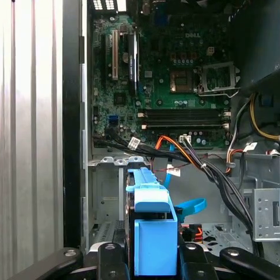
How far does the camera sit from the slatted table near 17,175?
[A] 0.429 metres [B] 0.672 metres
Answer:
A
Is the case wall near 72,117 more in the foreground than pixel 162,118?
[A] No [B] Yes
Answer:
B
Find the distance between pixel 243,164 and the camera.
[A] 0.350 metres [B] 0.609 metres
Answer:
A
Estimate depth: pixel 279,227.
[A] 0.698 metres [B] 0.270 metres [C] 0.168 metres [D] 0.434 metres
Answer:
B
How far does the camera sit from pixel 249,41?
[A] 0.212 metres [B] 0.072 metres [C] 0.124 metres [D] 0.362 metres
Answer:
D
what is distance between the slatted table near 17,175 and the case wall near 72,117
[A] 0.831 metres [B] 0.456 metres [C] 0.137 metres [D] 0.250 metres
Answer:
D
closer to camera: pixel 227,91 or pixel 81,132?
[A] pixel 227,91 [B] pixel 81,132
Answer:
B
